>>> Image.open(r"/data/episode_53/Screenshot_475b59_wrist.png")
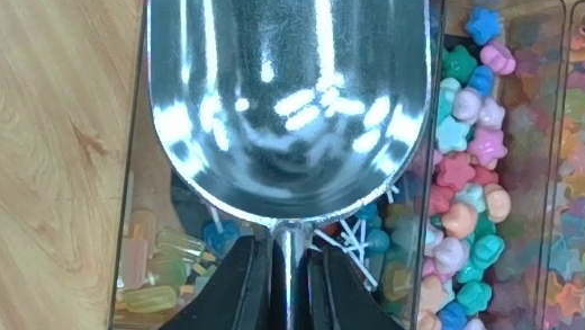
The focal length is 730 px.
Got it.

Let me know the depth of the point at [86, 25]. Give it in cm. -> 40 cm
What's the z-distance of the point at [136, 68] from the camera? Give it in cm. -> 41 cm
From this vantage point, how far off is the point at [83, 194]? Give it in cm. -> 41 cm
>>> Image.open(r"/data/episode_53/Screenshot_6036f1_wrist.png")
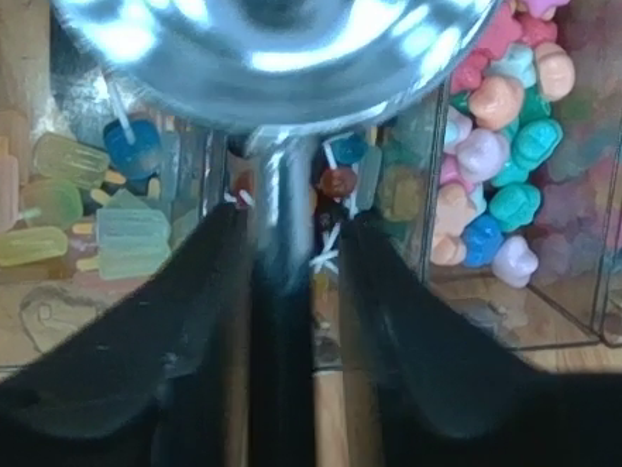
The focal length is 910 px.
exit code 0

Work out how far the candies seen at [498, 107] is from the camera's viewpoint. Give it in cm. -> 36 cm
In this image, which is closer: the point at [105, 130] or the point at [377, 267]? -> The point at [377, 267]
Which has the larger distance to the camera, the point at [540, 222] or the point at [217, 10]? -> The point at [540, 222]
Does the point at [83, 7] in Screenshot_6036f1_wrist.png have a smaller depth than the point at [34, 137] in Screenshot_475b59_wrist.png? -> Yep
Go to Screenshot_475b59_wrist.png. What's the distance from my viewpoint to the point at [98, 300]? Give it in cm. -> 41 cm
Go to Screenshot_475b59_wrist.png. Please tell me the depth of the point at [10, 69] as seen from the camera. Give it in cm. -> 39 cm
